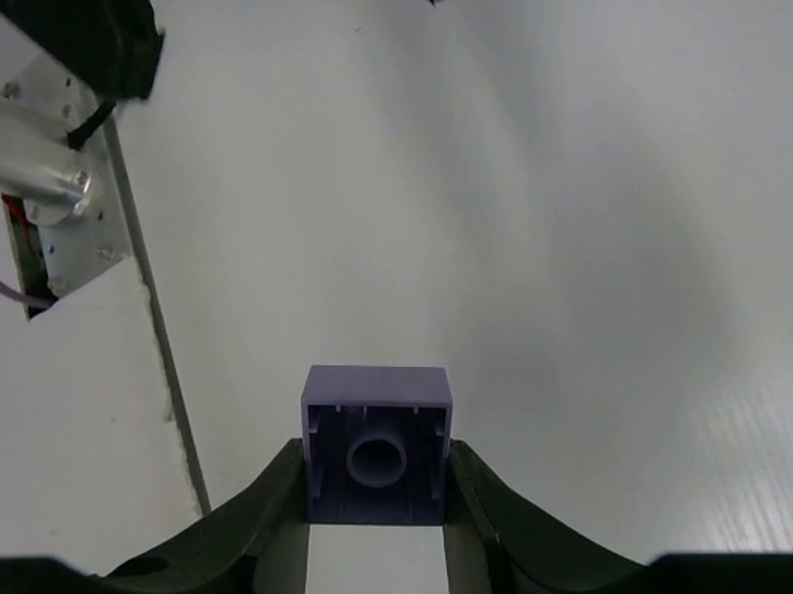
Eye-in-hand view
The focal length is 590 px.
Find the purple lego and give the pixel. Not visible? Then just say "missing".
378,444

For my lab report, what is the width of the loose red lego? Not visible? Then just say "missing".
missing

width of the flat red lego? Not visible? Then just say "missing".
missing

